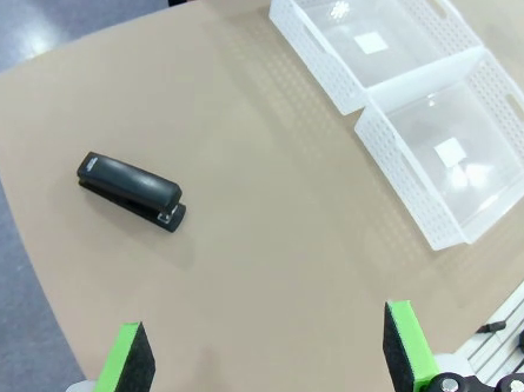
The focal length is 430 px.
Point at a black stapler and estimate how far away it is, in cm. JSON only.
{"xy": [128, 186], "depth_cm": 40.7}
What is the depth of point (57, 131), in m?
0.47
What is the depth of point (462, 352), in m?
0.60
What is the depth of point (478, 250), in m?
0.52
